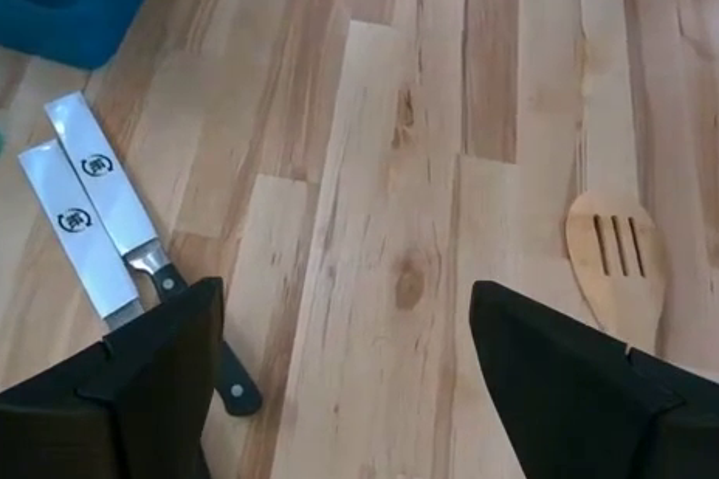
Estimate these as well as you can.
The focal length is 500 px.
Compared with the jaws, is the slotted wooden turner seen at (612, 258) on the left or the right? right
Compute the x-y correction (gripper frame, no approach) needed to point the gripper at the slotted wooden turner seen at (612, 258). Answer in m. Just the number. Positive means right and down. 0.192, 0.077
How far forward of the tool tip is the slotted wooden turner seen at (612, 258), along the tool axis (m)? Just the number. 0.204
